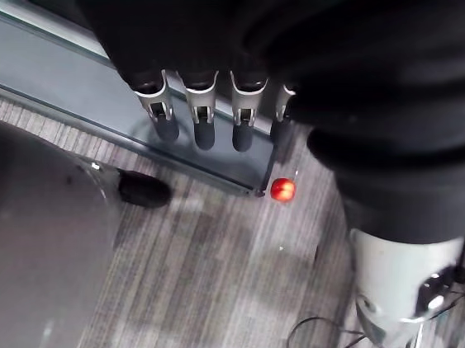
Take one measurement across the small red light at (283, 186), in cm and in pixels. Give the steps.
Real span: about 6.1 cm
Opposite edges: (283, 177), (283, 202)
Apparent span = 202 - 177 = 25 px
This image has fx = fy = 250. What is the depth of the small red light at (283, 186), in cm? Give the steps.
Distance from the camera = focal length * real span / apparent span = 250 * 6.1 / 25 = 61.0 cm
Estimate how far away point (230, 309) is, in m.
0.62
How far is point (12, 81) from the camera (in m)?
0.36
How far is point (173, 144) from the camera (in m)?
0.42
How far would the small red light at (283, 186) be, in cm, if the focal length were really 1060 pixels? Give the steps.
Distance from the camera = focal length * real span / apparent span = 1060 * 6.1 / 25 = 258.6 cm
